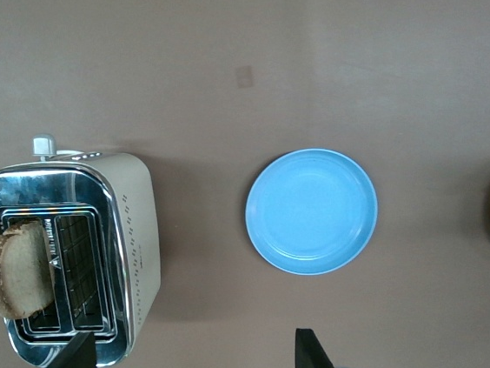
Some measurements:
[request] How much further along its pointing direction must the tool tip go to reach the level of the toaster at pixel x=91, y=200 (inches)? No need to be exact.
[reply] 8in
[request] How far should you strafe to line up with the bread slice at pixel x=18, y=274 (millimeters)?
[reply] 198mm left
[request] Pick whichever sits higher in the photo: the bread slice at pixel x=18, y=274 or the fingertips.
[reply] The bread slice at pixel x=18, y=274
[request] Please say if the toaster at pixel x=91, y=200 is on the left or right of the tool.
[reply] Left
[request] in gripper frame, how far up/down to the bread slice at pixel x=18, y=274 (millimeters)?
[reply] 22mm down
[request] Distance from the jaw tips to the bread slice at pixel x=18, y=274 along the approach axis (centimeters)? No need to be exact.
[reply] 18cm
